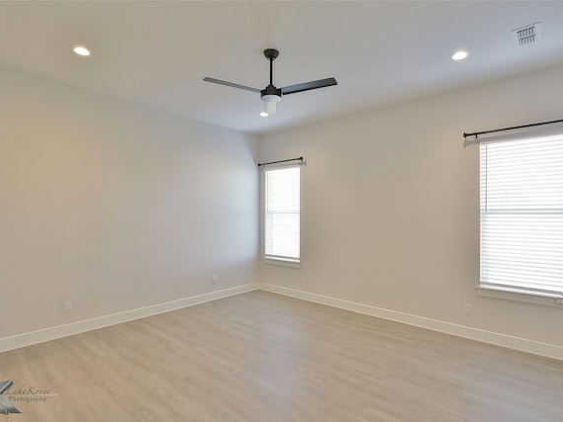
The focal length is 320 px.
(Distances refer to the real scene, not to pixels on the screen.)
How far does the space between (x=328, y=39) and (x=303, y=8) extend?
0.46m

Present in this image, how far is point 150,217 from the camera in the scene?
460cm

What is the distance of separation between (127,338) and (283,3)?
3671 mm

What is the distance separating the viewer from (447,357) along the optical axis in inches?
122

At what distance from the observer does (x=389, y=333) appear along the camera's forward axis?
375 centimetres

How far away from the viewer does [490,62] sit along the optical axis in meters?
3.03

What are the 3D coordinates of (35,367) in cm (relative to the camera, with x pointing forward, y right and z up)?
(303, -225, -143)

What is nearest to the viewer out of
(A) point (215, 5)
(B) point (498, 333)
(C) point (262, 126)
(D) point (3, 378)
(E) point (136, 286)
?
(A) point (215, 5)

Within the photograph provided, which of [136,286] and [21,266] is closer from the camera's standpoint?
[21,266]

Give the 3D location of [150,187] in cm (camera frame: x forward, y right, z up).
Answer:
(460, -183, 33)

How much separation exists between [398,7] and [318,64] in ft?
3.25

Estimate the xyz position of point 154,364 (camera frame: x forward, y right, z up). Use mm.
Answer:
(3057, -1177, -1431)

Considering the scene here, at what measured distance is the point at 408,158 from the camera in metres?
4.13

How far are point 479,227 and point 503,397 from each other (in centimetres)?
175

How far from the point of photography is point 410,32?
2.55m

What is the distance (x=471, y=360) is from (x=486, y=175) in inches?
75.9

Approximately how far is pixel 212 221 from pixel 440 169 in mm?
3469

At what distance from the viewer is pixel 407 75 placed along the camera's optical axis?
3.35 metres

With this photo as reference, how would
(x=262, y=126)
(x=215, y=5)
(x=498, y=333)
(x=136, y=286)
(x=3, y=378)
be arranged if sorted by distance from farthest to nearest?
(x=262, y=126)
(x=136, y=286)
(x=498, y=333)
(x=3, y=378)
(x=215, y=5)

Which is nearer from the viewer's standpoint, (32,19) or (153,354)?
(32,19)

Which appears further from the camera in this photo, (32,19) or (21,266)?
(21,266)

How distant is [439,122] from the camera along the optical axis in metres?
3.85

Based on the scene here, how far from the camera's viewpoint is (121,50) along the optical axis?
293 cm
